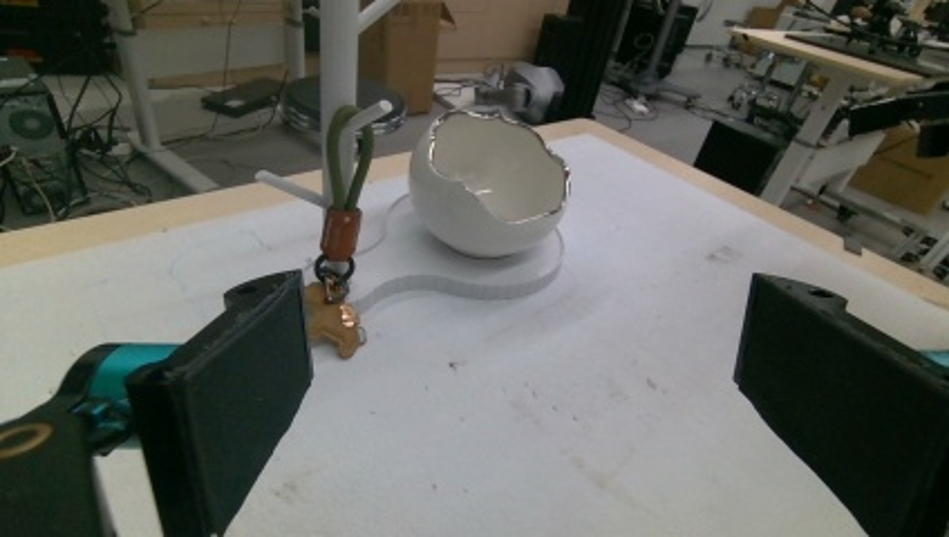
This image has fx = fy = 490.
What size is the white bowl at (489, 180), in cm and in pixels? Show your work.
Real size ≈ 12.5 cm
Opposite edges: (415, 150), (557, 221)
Size in pixels = √((557 − 415)² + (221 − 150)²) = 159 px
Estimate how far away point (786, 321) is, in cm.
8.2
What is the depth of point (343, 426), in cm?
28.6
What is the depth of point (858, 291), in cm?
51.3
